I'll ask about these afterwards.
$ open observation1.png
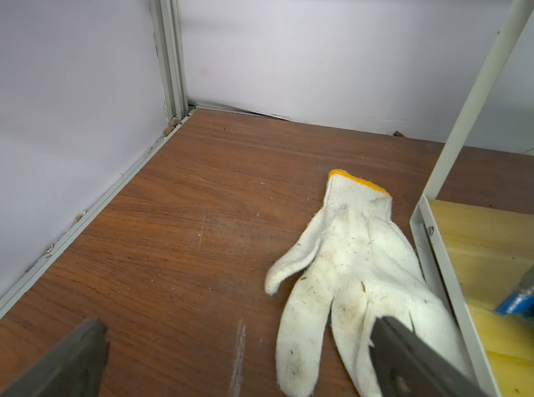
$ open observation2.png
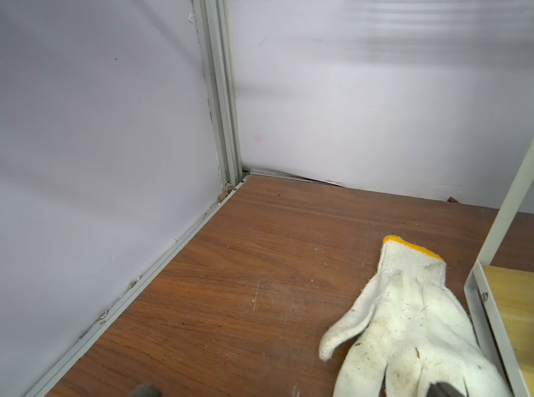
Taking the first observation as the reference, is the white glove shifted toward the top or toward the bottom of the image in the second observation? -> toward the bottom
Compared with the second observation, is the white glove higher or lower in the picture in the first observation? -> higher
